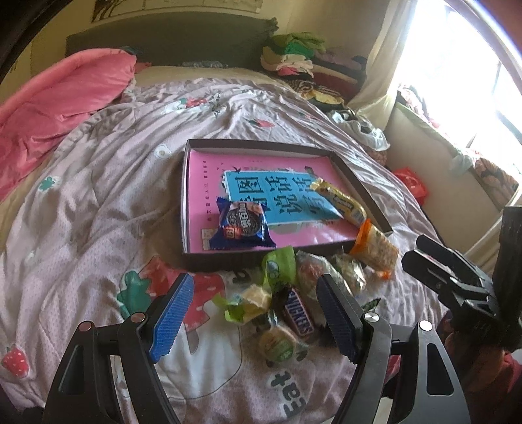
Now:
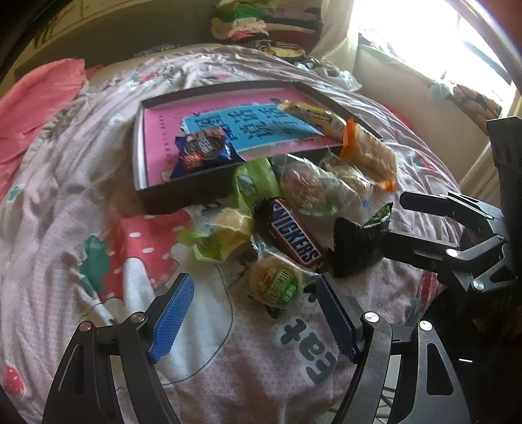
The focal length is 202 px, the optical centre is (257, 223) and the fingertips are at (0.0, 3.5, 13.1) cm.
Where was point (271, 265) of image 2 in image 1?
[278, 335]
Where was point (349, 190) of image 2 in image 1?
[347, 290]
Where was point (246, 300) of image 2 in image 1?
[253, 352]
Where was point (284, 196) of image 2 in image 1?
[298, 283]
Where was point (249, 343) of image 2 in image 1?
[249, 381]
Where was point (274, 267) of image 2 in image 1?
[279, 336]
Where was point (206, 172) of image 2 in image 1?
[243, 251]
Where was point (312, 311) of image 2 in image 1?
[297, 368]
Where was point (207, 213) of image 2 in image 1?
[238, 285]
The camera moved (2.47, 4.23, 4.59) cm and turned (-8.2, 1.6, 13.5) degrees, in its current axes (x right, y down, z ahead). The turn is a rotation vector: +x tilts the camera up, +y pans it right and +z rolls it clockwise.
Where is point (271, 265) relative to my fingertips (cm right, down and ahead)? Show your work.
Same point in image 1: (278, 335)
Lens distortion: too large to triangulate
Depth ≈ 12.5 cm
Right of the camera = (x − centre x) × depth / focal length = (271 − 257) × 12.5 / 202 = 0.9 cm
Down from the camera = (y − centre y) × depth / focal length = (265 − 223) × 12.5 / 202 = 2.6 cm
Offset = (right, down, depth) − fingertips = (0.9, 2.6, 12.5) − (0.0, 3.5, 13.1) = (0.9, -0.9, -0.6) cm
Would the fingertips close on that exact spot? yes
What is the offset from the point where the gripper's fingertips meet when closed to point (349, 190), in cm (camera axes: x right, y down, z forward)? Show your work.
Same point in image 1: (347, 290)
Lens distortion: too large to triangulate
Depth ≈ 13.9 cm
Right of the camera ≈ 7.0 cm
Down from the camera ≈ -2.5 cm
Offset = (right, down, depth) − fingertips = (7.0, -2.5, 13.9) − (0.0, 3.5, 13.1) = (7.0, -6.0, 0.8) cm
Would the fingertips close on that exact spot? no
